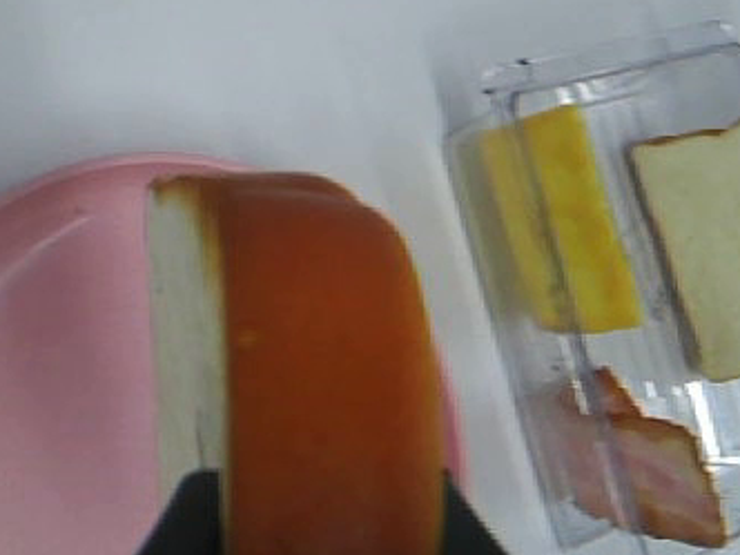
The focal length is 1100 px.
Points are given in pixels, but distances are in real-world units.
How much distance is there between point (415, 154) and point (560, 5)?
109 millimetres

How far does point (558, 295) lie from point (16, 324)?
189 mm

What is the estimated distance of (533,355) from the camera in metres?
0.431

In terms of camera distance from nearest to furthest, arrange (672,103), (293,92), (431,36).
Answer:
(293,92) < (431,36) < (672,103)

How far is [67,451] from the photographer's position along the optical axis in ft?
1.119

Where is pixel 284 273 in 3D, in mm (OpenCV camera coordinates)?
(-7, 0, 93)

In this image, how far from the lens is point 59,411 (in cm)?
34.1

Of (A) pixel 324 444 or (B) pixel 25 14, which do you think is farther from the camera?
(B) pixel 25 14

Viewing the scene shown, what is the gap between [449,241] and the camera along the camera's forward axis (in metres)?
0.437

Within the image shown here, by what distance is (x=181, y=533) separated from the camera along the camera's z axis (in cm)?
10.0

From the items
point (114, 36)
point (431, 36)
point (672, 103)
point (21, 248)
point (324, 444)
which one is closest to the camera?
point (324, 444)

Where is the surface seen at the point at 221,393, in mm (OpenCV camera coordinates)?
(-12, 9, 89)

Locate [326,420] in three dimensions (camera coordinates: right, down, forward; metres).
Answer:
(-0.004, 0.012, 0.089)

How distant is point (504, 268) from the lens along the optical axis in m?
0.434

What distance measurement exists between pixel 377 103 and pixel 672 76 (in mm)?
153

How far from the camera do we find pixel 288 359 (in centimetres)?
8.9

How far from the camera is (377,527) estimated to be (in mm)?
89

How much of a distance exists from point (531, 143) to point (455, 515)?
0.301 meters

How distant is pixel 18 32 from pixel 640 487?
0.262 m

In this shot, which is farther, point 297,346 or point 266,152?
point 266,152

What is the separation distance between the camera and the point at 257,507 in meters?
0.086

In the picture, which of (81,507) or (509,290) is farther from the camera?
(509,290)

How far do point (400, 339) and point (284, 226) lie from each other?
0.014m
